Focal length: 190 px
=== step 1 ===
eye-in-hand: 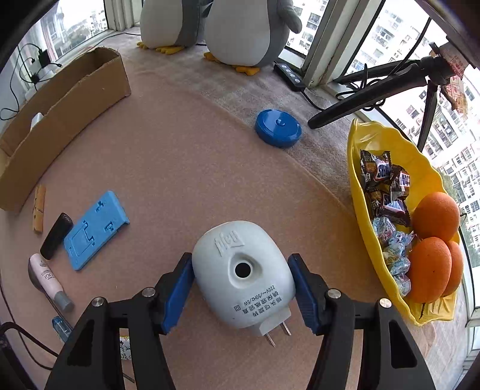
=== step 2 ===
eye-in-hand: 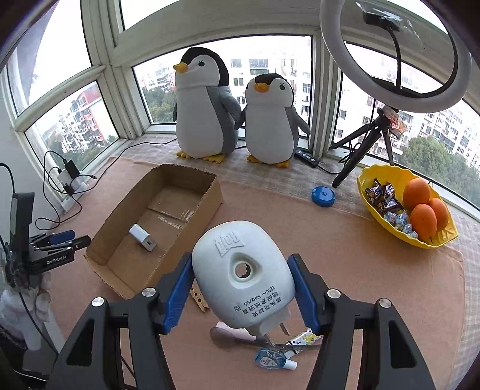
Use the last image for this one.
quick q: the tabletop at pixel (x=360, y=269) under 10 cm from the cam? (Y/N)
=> N
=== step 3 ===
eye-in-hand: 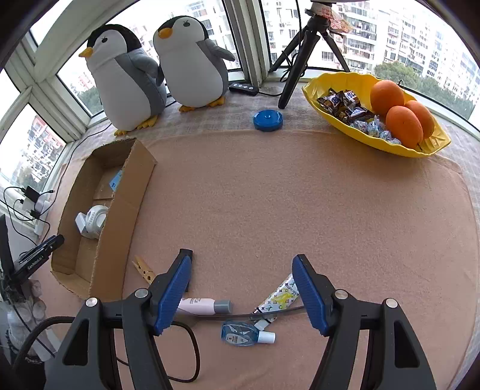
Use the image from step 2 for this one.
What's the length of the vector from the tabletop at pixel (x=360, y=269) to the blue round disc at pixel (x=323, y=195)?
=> approx 16.2 cm
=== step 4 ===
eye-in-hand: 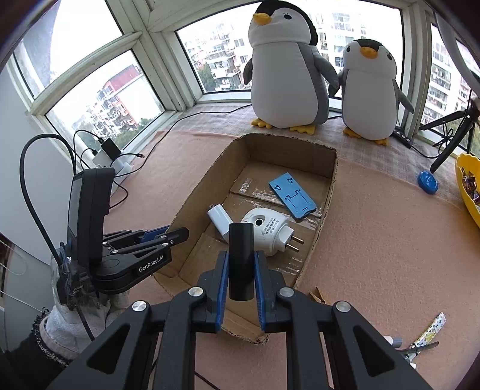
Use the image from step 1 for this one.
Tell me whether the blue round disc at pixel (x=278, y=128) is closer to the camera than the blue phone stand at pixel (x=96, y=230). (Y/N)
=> N
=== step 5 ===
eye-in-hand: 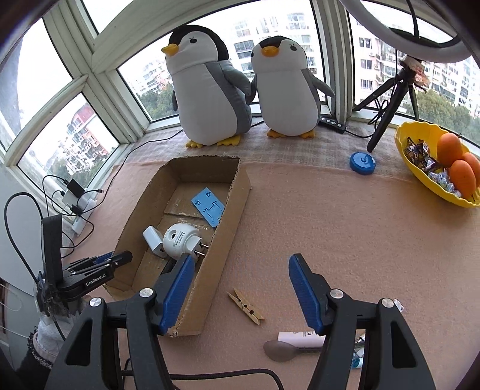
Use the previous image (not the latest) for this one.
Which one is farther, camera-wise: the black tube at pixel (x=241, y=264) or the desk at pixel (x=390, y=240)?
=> That's the desk.
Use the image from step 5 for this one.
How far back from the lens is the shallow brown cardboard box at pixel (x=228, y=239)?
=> Roughly 24.6 cm.
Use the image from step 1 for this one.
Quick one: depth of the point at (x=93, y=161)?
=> The depth is 14.8 cm.
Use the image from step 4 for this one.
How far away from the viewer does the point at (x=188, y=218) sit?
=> Somewhere near 25.2 cm.
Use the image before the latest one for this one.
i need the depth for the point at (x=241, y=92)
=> Approximately 51.0 cm.
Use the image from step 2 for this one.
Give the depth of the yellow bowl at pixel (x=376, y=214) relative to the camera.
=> Estimated at 25.9 cm.
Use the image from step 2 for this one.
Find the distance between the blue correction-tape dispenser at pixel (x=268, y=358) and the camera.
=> Around 17.3 cm.
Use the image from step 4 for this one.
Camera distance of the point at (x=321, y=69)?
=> It's about 25.2 cm away.
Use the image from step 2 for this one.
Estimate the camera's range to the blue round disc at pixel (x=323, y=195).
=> The camera is 34.2 cm from the blue round disc at pixel (x=323, y=195).
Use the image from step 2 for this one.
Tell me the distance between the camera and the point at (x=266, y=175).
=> 41.2 cm or so.
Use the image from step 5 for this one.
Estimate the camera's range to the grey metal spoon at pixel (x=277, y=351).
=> It's roughly 16.0 cm from the lens.
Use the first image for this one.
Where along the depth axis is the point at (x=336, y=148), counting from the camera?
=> The camera is 19.2 cm from the point at (x=336, y=148).
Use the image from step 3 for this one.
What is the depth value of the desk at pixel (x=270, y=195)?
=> I'd say 23.1 cm.
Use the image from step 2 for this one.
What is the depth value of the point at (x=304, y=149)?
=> Looks like 45.0 cm.
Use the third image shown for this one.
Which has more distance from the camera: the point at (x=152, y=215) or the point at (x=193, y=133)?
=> That's the point at (x=193, y=133).
